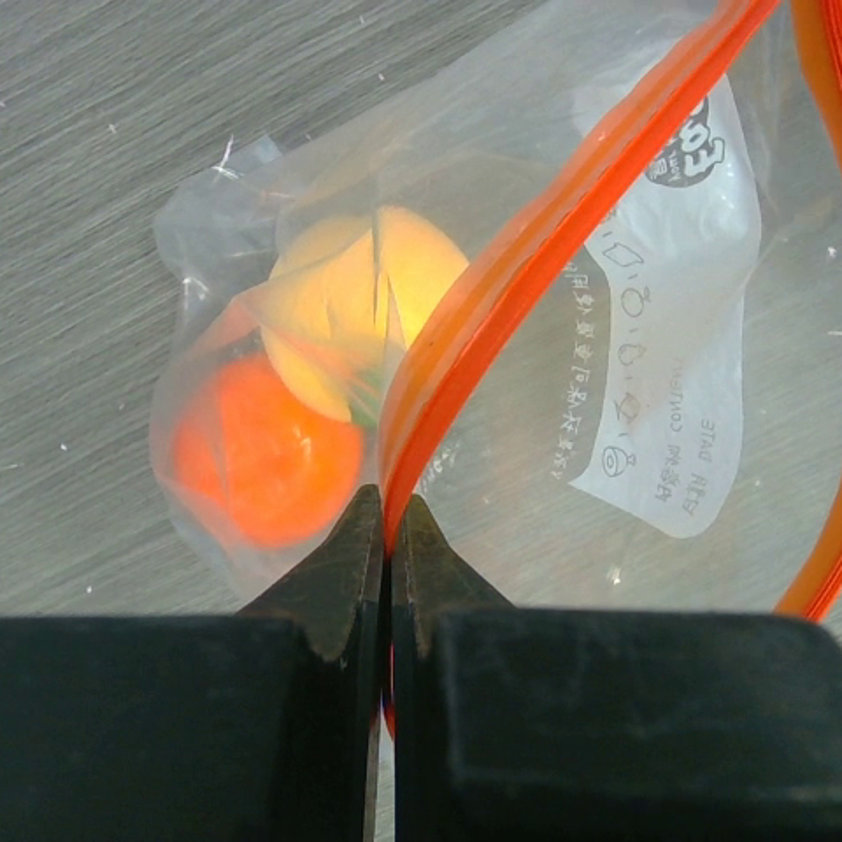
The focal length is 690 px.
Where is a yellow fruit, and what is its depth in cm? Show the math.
Pixel: (321, 307)
Endpoints: (290, 390), (403, 208)
Size in pixels = √((403 - 290)² + (390 - 208)²) = 214 px
Real size ≈ 9.7 cm
Distance from the camera = focal length · real size / size in pixels = 690 · 9.7 / 214 = 31.3 cm
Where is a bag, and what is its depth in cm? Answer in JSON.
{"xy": [579, 297], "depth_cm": 31.3}
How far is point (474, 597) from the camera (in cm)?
8.9
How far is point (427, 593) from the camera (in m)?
0.09
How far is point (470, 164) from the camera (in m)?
0.31
